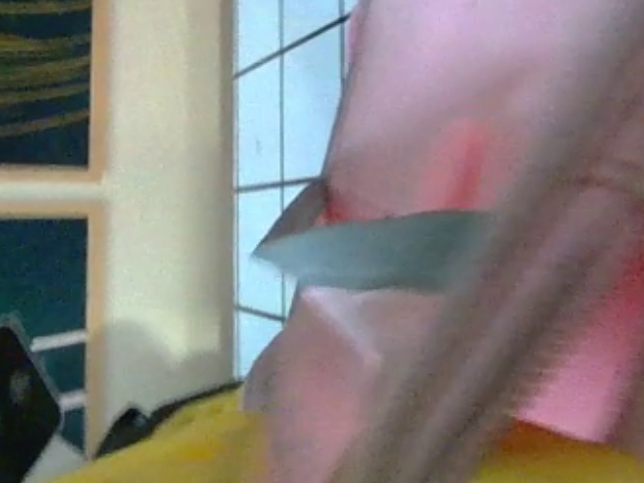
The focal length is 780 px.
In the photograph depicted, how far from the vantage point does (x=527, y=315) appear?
0.263 ft

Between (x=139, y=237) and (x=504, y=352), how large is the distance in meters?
0.670

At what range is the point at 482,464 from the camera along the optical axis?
0.078 m

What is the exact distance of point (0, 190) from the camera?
0.672 meters

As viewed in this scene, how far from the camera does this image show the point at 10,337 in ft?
0.823

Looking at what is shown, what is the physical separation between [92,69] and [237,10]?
0.492ft

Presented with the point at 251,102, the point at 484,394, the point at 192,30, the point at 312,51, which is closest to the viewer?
the point at 484,394

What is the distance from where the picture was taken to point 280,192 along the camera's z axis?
0.579 m

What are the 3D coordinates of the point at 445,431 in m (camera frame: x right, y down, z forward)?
(0.013, 0.019, 0.082)

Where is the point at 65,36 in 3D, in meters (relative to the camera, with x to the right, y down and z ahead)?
(-0.234, -0.187, 0.691)

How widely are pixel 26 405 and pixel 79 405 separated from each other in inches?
18.97

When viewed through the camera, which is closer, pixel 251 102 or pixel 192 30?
pixel 251 102

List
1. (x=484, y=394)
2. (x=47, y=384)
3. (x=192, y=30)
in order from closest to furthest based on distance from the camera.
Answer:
(x=484, y=394) < (x=47, y=384) < (x=192, y=30)

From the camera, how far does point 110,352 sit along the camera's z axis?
0.715 meters

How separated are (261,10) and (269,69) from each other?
0.173 ft

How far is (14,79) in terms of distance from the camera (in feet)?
2.212

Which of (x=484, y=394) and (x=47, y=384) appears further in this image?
(x=47, y=384)

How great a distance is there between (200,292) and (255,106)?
20.8 cm

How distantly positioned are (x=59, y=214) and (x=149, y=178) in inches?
3.41

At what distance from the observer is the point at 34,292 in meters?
0.686

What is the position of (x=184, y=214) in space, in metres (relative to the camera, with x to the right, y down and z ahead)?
(-0.131, -0.027, 0.740)

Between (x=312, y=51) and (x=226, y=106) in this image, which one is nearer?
(x=312, y=51)

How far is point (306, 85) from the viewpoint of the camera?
21.10 inches
